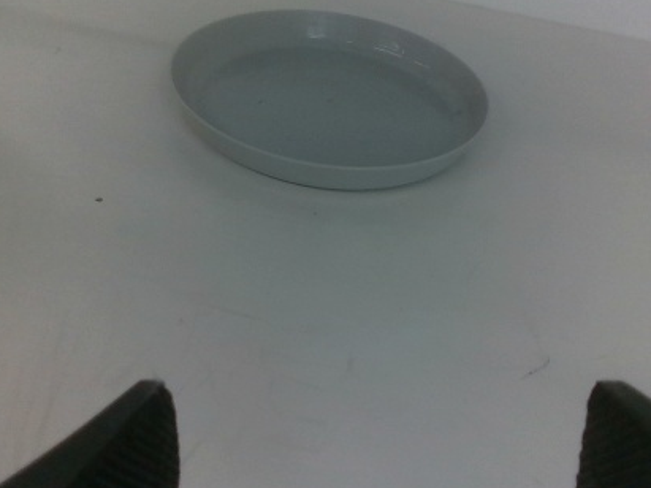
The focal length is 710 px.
### Using depth, how far is the spot at pixel (518,119) from the spot at pixel (53,121)?
approximately 10.8 inches

### 9 inches: is the spot at pixel (53,121) farther than that from the camera? (yes/no)
yes

### How much distance separates the camera from the spot at pixel (518,119)?
approximately 17.7 inches

### Farther one, the spot at pixel (605,433) or the spot at pixel (208,160)?
the spot at pixel (208,160)

### Find the distance between the spot at pixel (271,346) and the camera.
approximately 11.0 inches

### Can you tell how far the spot at pixel (502,65) is from the camera?
approximately 20.1 inches

### Depth of the spot at pixel (437,458) from the viewer?
approximately 9.8 inches

### How far apart, point to point, are the spot at pixel (437,458) and the spot at pixel (271,346)?
approximately 3.0 inches

